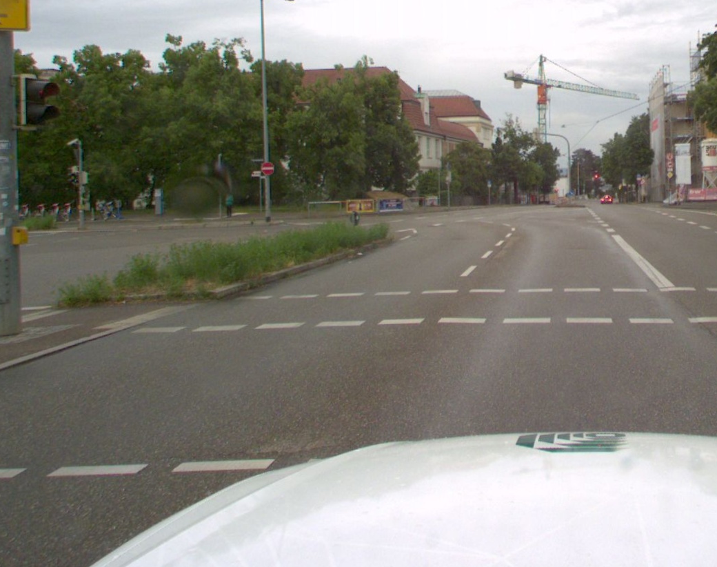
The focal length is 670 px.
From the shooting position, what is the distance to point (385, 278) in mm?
11907

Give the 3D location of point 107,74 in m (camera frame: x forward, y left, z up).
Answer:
(56.61, 18.06, 15.87)

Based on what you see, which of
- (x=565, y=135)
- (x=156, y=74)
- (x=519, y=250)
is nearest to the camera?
(x=519, y=250)

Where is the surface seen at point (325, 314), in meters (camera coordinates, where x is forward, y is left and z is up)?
(8.87, 0.33, -0.37)

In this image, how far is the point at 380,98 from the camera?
59127 mm

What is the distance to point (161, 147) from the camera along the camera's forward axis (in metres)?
62.1

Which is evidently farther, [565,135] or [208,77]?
[208,77]

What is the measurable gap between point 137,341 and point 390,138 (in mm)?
53210

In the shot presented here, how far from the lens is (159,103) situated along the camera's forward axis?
57999mm

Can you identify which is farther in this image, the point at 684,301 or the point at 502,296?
the point at 502,296

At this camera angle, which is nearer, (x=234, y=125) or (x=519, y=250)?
(x=519, y=250)

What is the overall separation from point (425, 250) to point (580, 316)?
9.85 metres

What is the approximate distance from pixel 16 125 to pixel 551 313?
55.0 meters

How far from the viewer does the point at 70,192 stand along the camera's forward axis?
58.5 metres

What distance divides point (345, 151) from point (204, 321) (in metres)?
44.3

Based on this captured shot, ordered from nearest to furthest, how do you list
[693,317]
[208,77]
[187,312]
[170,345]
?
[693,317] → [170,345] → [187,312] → [208,77]

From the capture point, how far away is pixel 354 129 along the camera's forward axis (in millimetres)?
54882

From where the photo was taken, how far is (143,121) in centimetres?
6430

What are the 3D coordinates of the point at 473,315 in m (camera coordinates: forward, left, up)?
(7.93, -1.36, -0.39)

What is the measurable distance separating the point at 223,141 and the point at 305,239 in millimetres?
39729

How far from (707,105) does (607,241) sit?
40.2m

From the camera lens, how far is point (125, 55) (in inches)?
2207

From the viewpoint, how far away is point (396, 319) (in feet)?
26.2
